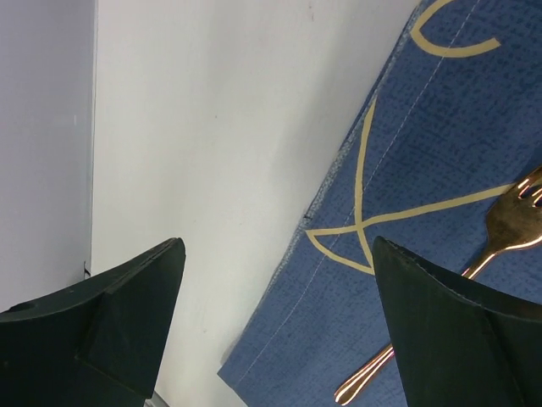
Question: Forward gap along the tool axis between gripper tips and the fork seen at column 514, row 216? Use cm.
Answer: 0.6 cm

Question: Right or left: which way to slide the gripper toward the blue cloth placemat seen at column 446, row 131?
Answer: Right

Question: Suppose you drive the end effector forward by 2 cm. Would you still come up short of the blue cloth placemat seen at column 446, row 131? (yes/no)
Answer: Yes

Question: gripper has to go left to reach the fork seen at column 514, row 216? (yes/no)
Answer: No

